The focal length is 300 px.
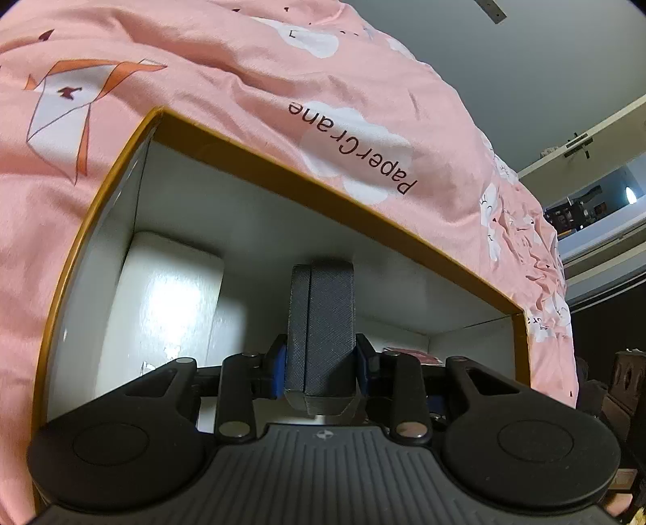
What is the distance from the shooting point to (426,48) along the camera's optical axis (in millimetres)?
1234

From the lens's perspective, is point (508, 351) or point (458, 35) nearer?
point (508, 351)

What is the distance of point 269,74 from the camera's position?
250mm

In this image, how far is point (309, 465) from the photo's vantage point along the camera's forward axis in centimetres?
4.9

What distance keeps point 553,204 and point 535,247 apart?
1702 mm

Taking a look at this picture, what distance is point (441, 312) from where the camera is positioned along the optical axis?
23.5 centimetres

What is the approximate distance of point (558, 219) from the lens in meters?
3.269

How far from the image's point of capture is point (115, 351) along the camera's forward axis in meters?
0.115

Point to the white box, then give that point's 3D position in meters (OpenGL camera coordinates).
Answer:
(161, 307), at (-0.084, -0.020, -0.136)

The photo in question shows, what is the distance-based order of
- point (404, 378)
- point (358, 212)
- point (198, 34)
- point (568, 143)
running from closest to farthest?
point (404, 378), point (358, 212), point (198, 34), point (568, 143)

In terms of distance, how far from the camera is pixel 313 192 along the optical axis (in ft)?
0.388

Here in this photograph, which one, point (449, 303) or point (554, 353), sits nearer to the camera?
point (449, 303)

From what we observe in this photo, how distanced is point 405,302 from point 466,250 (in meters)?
0.201

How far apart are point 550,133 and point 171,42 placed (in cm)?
202.8

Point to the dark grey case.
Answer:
(323,323)

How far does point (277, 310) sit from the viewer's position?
20.6 cm

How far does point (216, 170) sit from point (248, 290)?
0.104 m

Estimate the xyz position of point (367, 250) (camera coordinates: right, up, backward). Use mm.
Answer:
(22, 9, -156)

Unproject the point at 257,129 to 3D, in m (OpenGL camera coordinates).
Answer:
(-0.061, 0.125, -0.247)
